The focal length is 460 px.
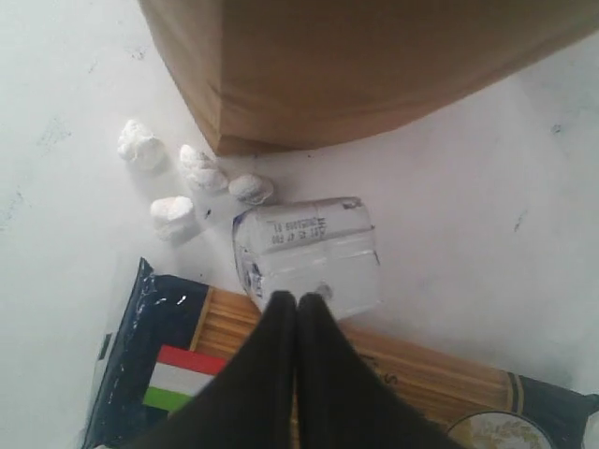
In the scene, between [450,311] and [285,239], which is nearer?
[285,239]

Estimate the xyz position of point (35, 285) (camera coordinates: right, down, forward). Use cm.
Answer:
(-13.5, 4.2, 23.9)

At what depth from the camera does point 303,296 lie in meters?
0.11

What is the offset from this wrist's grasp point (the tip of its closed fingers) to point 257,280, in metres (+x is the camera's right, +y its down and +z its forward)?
(-0.014, -0.005, 0.040)

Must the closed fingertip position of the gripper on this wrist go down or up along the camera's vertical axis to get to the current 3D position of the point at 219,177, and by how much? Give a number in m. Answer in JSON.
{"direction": "up", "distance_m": 0.046}

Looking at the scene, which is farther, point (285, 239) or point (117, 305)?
point (117, 305)

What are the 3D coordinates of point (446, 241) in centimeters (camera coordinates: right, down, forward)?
(9.0, 2.3, 28.0)

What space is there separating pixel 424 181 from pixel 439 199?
1.4cm

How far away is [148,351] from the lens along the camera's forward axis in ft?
0.75

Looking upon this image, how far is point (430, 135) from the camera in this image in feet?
0.92

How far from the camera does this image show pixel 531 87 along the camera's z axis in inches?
11.49

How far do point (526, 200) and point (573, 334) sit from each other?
0.291ft

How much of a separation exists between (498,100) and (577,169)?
0.07 m

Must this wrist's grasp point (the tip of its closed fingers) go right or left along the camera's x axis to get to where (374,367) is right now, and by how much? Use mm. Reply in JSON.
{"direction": "right", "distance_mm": 40}

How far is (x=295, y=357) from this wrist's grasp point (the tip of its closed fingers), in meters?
0.03

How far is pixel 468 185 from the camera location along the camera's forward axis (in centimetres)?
28.4

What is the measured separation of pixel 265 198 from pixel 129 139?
0.258 feet

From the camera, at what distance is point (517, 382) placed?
251mm

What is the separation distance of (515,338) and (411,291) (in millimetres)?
73

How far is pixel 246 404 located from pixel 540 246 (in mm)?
272

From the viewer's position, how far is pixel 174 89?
10.07 inches

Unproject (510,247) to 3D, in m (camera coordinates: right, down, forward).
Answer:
(0.131, 0.027, 0.287)

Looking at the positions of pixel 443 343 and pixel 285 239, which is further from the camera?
pixel 443 343

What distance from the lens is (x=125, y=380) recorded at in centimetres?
22.6

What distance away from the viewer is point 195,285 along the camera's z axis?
9.48 inches
